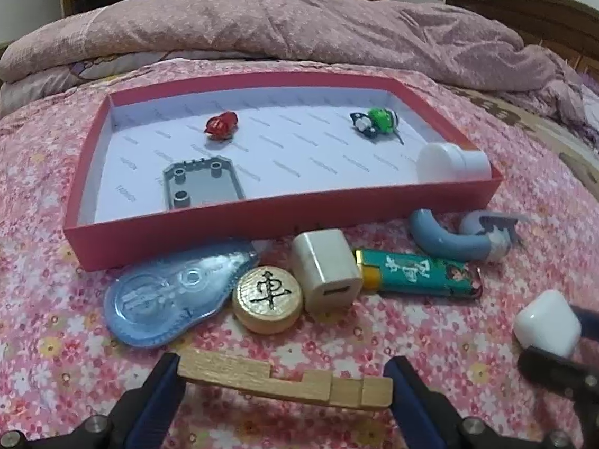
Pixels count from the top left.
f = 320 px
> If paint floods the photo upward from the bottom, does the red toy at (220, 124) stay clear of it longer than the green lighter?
yes
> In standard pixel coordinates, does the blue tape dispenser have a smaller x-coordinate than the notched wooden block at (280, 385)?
yes
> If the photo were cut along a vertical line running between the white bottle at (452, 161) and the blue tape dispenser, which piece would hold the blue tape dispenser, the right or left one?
left
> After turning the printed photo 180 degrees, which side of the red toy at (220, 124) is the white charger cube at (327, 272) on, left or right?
left
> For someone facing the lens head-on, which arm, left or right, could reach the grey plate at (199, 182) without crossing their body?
right
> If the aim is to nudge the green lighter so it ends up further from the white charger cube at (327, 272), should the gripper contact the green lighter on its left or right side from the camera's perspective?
left
